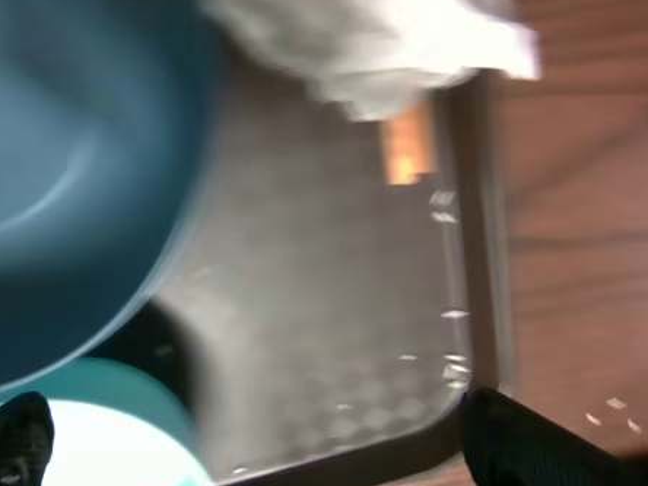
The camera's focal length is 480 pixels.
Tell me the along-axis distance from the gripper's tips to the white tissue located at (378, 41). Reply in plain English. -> Moving straight along its axis, the tool tip reaches the level of the white tissue located at (378, 41) after 0.092 m.
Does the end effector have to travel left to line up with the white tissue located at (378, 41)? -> no
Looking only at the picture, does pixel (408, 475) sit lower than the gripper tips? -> Yes.
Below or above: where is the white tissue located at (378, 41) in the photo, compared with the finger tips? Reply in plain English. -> The white tissue located at (378, 41) appears above the finger tips in the photo.
